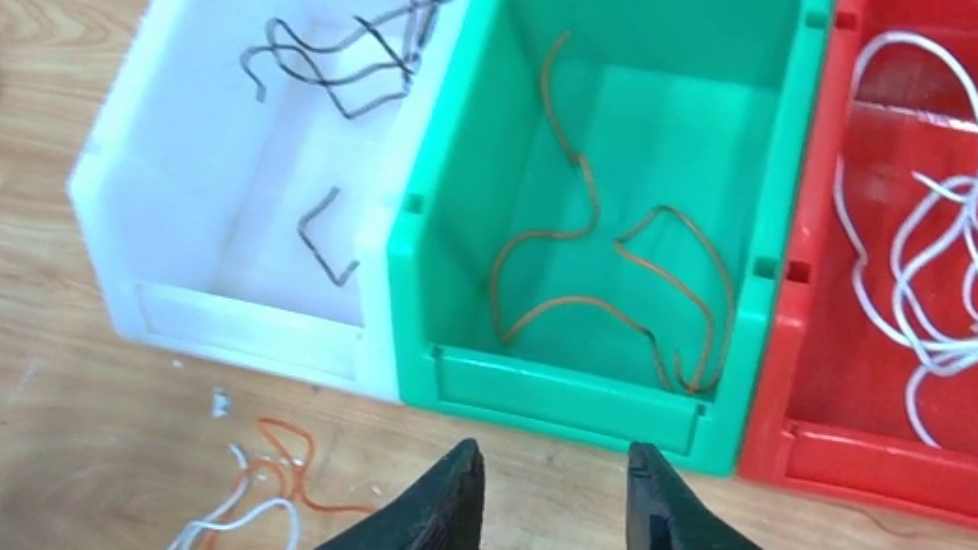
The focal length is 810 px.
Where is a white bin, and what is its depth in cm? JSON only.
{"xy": [207, 162], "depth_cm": 32.7}
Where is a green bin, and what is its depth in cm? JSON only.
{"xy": [665, 12], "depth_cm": 31.1}
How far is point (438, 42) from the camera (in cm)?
27.5
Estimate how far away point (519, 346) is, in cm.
32.2
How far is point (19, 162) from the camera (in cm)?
37.9
